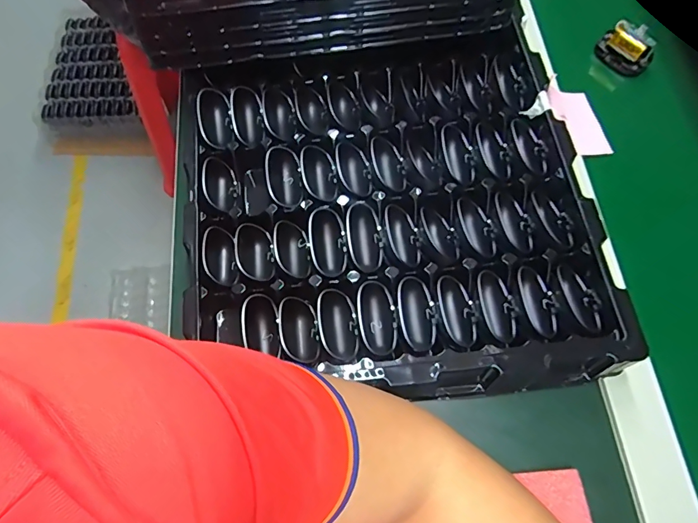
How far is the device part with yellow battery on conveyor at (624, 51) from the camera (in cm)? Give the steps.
Edge pixels: (646, 26), (609, 69)
Actual size ~ 5.7 cm
Size in the image = sqrt((646 - 609)**2 + (69 - 26)**2) = 57 px
Focal length ~ 440 px
Distance = focal length * actual size / size in the image = 440 * 5.7 / 57 = 44.0 cm
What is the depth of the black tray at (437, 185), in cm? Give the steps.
Edge pixels: (172, 327), (641, 327)
Actual size ~ 40.8 cm
Size in the image = 641 - 172 = 469 px
Distance = focal length * actual size / size in the image = 440 * 40.8 / 469 = 38.3 cm
